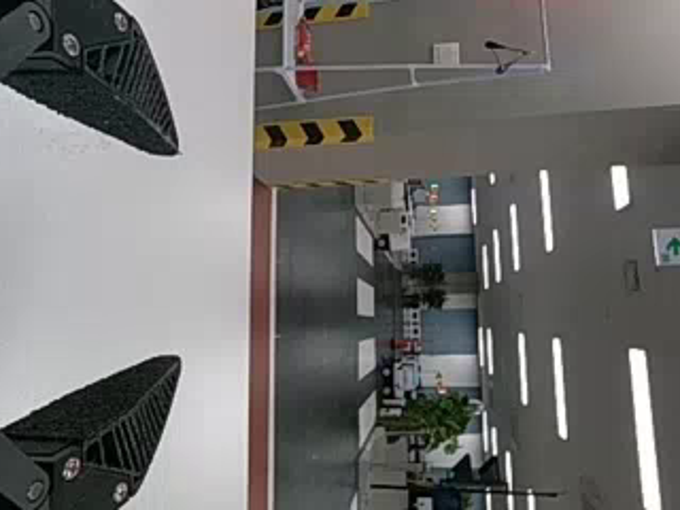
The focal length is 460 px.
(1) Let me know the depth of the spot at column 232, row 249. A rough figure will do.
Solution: ~58 centimetres
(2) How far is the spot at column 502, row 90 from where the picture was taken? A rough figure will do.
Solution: ~213 centimetres
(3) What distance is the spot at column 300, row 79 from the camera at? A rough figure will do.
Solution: ~216 centimetres
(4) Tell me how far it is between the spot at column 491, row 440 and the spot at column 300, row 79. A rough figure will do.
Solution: ~848 centimetres
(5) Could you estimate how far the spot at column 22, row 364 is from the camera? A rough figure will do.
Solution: ~28 centimetres
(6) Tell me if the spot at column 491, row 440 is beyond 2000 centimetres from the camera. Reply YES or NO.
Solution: NO
